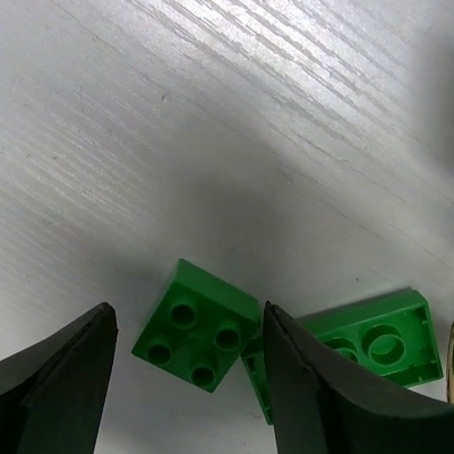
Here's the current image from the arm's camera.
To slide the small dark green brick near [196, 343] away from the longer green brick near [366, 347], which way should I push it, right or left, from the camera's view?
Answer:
left
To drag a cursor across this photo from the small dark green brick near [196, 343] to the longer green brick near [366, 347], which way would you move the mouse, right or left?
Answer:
right
